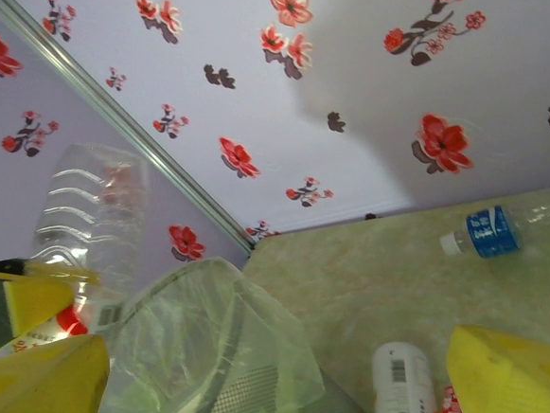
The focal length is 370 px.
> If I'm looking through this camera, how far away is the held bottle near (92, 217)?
0.263m.
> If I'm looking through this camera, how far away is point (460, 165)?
0.597m.
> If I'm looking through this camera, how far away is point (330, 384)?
0.416m.
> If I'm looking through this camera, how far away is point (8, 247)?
0.695m.
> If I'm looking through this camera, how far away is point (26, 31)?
0.758m.
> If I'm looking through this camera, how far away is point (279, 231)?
0.964m.
